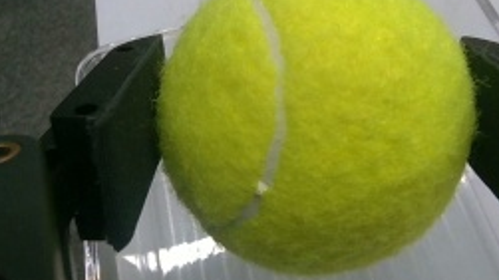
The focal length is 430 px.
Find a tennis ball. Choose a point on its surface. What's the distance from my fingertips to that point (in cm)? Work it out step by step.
Where the fingertips would meet: pixel (301, 84), depth ≈ 10.8 cm
Tennis ball: pixel (315, 108), depth ≈ 7.7 cm
Ahead = object depth − fingertip depth = 7.7 − 10.8 = -3.1 cm
Right of the fingertips ≈ 0.1 cm
Down from the fingertips ≈ 0.6 cm
Total distance = √(ahead² + right² + down²) = √((-3.1)² + 0.1² + 0.6²) = 3.2 cm
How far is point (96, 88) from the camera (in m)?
0.085
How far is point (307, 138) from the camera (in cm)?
7.8
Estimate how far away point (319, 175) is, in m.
0.078
